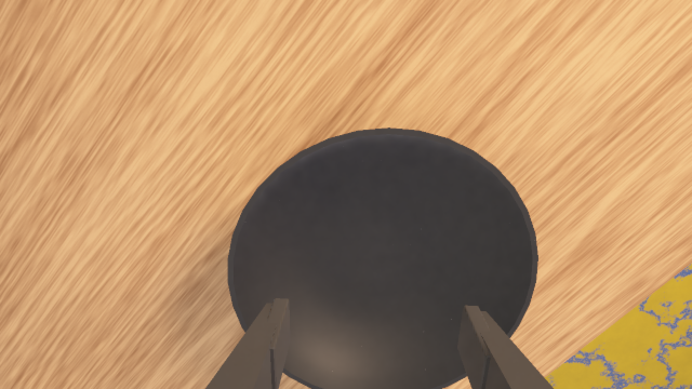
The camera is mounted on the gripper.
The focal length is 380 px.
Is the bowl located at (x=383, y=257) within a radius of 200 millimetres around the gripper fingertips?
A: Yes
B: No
A

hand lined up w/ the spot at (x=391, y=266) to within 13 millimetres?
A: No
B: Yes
A

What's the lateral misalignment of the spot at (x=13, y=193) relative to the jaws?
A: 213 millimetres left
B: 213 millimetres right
A

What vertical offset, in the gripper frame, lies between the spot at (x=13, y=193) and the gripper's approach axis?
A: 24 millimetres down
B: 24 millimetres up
B

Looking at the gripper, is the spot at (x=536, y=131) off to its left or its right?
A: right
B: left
A

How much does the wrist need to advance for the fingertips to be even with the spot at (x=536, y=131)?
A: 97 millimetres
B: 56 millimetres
A

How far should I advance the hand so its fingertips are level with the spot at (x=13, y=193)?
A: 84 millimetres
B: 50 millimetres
A

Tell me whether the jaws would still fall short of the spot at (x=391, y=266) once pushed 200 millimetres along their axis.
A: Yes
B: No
B

